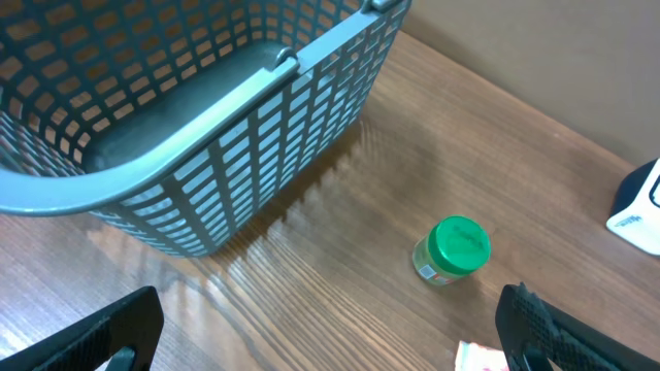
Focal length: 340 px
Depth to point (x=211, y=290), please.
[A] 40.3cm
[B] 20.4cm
[A]
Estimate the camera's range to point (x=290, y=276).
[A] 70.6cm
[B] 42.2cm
[B]
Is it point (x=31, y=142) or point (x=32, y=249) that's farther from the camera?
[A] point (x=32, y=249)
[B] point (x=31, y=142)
[A]
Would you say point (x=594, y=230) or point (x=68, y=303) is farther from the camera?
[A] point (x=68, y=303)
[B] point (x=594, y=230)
[B]
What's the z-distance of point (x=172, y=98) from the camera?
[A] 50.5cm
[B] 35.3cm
[A]
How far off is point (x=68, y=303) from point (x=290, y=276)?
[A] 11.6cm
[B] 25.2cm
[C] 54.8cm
[B]
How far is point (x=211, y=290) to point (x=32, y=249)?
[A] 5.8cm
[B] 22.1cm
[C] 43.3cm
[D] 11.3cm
[B]
